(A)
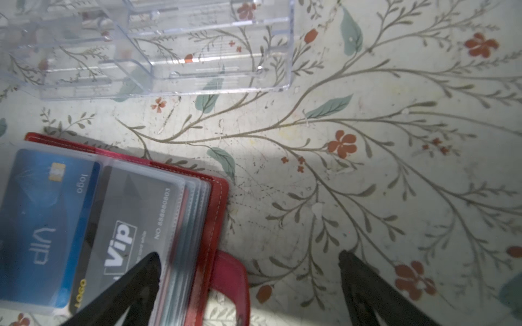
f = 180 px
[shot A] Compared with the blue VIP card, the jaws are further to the right in the image.
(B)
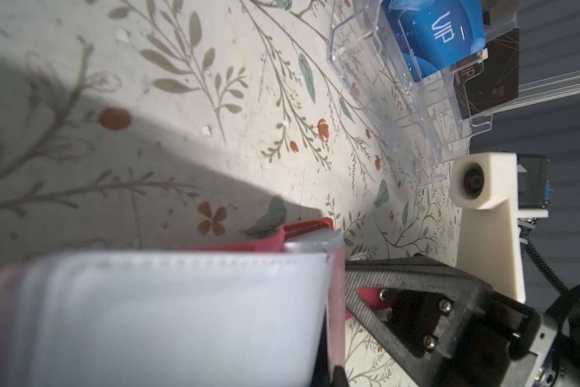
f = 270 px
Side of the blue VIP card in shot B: right.
